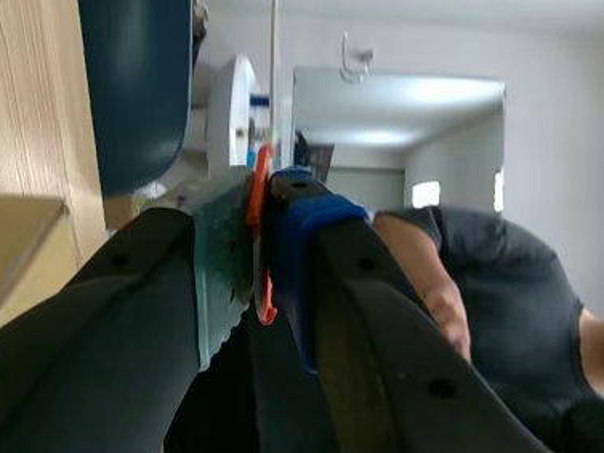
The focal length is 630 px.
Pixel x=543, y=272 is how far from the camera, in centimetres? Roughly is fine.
Depth: 114 centimetres.
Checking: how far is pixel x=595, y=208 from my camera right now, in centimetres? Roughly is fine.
277 centimetres or so.
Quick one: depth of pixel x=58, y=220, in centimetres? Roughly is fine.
21 centimetres or so.
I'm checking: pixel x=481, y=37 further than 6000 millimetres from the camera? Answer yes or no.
No
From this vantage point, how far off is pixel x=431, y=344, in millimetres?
Looks like 75 millimetres.
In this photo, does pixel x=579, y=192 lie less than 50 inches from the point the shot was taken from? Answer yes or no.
No
